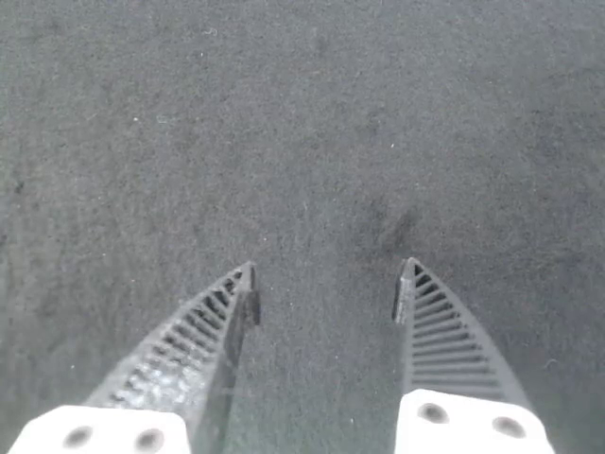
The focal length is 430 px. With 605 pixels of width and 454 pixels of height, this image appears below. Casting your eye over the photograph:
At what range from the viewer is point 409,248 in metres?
0.174

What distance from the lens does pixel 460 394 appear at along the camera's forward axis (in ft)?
0.275

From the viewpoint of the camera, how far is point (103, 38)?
223 millimetres

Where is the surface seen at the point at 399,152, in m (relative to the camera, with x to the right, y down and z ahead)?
(0.044, -0.029, 0.186)

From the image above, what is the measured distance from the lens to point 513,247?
169 mm

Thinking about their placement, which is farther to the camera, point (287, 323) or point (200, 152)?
point (200, 152)

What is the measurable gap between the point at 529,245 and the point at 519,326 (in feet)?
0.104

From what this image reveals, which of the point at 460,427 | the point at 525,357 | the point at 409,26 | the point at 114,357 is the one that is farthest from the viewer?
the point at 409,26

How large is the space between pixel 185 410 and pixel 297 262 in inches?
4.03

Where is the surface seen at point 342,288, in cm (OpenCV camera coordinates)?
(1.8, 2.7, 17.4)

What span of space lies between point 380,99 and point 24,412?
0.203 m

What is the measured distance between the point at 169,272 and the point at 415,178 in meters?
0.113

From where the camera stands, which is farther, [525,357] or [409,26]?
[409,26]

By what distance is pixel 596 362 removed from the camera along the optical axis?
155mm

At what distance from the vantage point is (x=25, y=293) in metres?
0.193

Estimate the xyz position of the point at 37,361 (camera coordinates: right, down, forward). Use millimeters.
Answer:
(-111, 60, 184)

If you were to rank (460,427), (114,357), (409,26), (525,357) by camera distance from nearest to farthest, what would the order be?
1. (460,427)
2. (525,357)
3. (114,357)
4. (409,26)

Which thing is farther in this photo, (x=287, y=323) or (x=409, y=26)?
(x=409, y=26)

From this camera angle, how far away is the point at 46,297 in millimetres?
191

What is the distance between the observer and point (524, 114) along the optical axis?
0.183m

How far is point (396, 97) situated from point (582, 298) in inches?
4.30

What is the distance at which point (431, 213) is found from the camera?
17.7 centimetres

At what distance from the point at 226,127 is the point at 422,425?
6.24 inches
